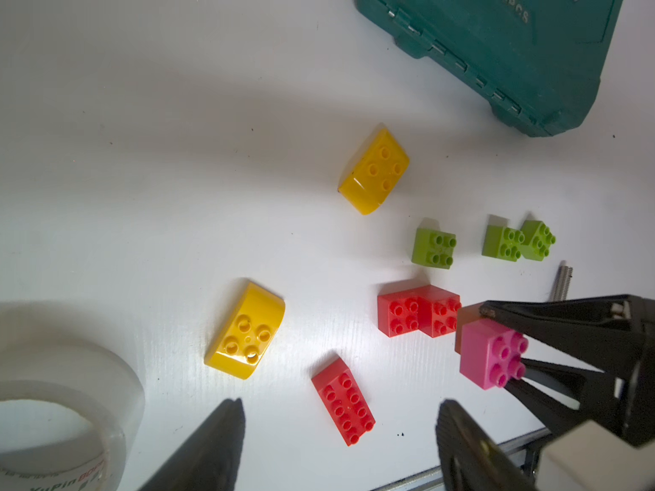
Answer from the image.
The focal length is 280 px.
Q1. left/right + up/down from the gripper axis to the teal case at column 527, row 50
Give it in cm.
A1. Shift 14.6 cm to the right and 12.2 cm up.

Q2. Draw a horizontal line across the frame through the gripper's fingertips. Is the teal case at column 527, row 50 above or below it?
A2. In the frame, the teal case at column 527, row 50 is above the gripper's fingertips.

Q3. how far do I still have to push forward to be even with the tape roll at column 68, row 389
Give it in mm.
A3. 36 mm or so.

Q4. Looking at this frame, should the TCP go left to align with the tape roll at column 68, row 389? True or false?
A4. True.

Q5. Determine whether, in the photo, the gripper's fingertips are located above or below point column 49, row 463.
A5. The gripper's fingertips appear above point column 49, row 463 in the photo.

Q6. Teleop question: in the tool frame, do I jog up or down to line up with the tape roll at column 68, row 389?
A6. In gripper coordinates, the vertical direction toward the tape roll at column 68, row 389 is down.

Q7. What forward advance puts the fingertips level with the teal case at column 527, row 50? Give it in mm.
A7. About 205 mm, forward only.

